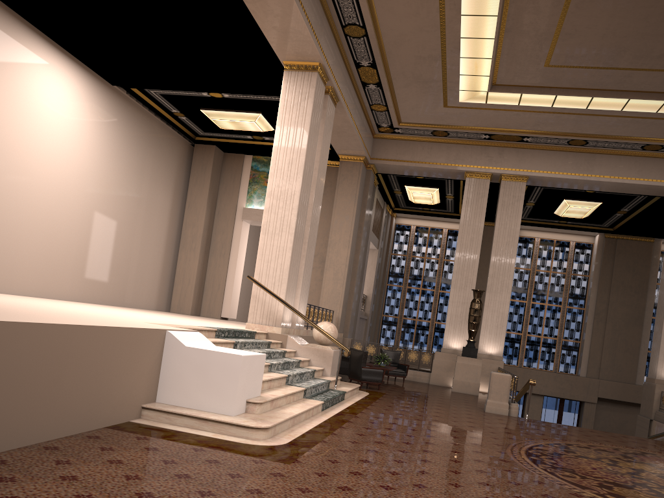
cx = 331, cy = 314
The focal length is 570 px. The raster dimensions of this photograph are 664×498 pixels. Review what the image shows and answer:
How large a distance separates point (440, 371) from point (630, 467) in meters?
9.15

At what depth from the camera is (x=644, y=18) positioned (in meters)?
10.1

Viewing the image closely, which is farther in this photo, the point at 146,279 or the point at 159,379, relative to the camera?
the point at 146,279

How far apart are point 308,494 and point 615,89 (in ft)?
41.3

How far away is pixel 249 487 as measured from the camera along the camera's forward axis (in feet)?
13.8

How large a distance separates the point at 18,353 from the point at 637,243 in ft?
75.2

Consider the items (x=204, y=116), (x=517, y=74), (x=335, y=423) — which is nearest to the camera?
(x=335, y=423)

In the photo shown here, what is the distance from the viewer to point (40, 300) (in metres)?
10.6

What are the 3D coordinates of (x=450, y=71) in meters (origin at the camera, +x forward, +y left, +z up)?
(12.86, -2.66, 5.47)

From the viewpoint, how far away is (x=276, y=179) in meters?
11.3

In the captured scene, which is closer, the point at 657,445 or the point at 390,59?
the point at 657,445

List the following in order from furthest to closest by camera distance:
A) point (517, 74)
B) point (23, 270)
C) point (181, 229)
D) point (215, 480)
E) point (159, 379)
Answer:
point (181, 229), point (517, 74), point (23, 270), point (159, 379), point (215, 480)

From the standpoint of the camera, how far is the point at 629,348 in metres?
21.9

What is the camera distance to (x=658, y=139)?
14.9 metres

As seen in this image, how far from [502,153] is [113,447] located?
14.8m

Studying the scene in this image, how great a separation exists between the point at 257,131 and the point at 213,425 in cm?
1244

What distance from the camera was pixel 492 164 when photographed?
54.5 feet

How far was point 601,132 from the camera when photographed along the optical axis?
15.0m

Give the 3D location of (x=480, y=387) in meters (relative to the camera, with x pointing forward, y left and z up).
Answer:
(16.26, -4.22, -2.07)

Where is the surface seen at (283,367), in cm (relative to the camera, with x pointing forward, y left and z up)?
(931, 80, -86)

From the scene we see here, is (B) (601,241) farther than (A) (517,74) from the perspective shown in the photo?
Yes

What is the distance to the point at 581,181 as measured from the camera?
16259 mm

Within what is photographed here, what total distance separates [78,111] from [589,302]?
62.0 ft
